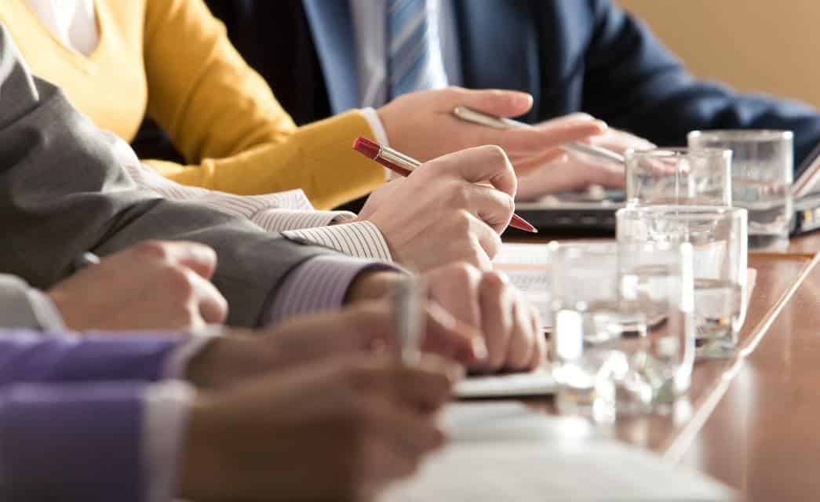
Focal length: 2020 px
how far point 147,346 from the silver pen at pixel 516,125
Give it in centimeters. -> Estimated: 75cm.
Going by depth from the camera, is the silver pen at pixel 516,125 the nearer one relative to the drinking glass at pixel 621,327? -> no
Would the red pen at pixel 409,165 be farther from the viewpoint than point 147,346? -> yes
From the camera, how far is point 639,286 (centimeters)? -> 96cm, roughly.
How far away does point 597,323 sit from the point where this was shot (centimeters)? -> It's about 95cm away.
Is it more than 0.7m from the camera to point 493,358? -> yes
